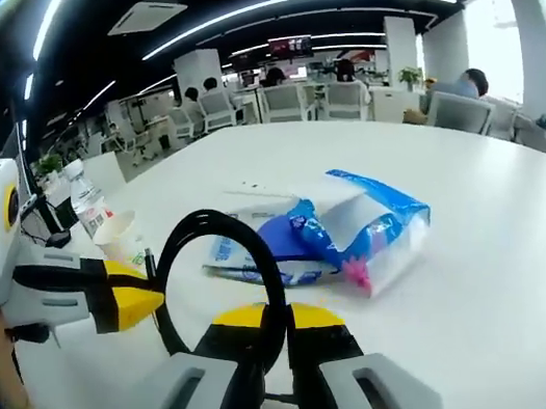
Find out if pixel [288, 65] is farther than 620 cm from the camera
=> No.
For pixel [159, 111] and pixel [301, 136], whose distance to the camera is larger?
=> Pixel [159, 111].
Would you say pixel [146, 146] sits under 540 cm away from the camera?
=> Yes.
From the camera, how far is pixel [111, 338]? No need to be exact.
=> 18 cm.
